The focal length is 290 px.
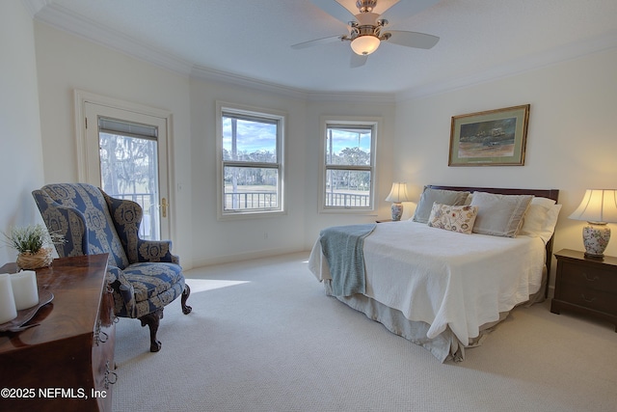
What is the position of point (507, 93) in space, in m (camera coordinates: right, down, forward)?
(2.37, -1.34, 3.39)

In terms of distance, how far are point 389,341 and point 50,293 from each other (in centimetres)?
213

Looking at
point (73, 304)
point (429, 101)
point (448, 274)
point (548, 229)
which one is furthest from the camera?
point (429, 101)

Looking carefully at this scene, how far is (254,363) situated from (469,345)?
5.22ft

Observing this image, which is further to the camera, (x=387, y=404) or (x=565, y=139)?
(x=565, y=139)

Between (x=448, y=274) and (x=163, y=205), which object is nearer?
(x=448, y=274)

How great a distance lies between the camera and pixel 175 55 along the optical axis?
3.25 m

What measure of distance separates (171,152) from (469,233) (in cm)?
348

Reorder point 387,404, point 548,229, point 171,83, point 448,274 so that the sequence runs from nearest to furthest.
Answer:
point 387,404 < point 448,274 < point 548,229 < point 171,83

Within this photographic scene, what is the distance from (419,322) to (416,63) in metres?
2.86

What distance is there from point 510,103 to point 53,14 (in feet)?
15.3

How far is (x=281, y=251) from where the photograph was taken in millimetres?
4668

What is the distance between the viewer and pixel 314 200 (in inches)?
188

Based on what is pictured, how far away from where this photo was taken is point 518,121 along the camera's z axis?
3297 millimetres

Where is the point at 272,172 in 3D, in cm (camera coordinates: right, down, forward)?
(-57, -54, 453)

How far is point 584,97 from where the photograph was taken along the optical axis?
2.84 metres

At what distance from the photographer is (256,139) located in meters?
4.36

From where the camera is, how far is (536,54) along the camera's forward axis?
306 centimetres

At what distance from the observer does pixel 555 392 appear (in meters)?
1.70

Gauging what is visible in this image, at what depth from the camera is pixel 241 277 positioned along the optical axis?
3.57 m

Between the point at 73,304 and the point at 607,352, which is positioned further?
the point at 607,352

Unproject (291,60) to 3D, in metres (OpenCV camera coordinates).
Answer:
(-0.20, -1.70, 3.32)

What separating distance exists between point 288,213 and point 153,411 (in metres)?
3.31
